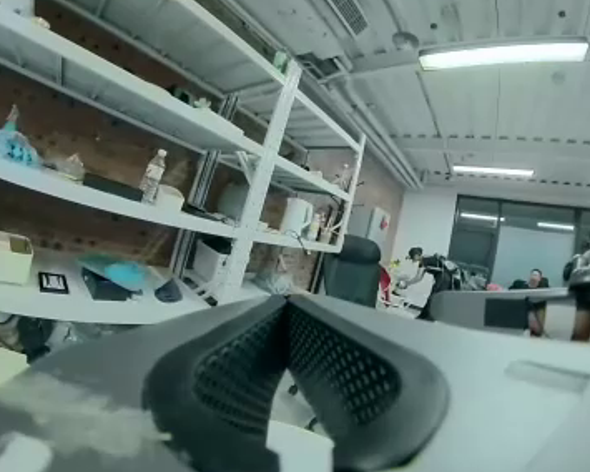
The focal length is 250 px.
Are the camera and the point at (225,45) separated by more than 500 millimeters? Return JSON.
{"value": true}
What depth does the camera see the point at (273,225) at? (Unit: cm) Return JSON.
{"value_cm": 222.4}
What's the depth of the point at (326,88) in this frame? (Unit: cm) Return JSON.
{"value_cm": 206.9}
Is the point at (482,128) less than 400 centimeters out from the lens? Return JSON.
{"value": true}
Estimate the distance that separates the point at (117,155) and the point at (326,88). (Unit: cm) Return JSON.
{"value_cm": 186.6}
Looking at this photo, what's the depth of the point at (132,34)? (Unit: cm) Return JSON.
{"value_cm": 89.6}
